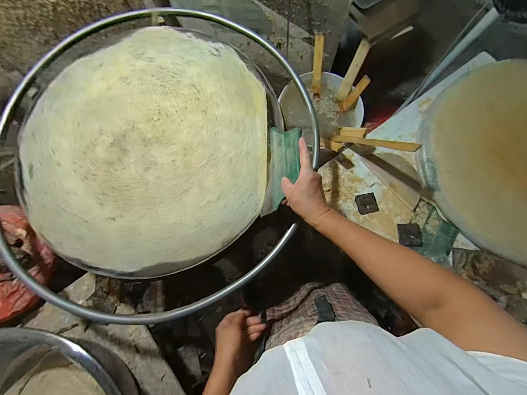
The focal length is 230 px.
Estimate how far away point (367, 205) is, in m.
0.696
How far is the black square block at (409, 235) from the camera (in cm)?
66.7
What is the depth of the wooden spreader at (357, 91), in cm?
76.2
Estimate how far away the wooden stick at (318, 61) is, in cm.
76.2
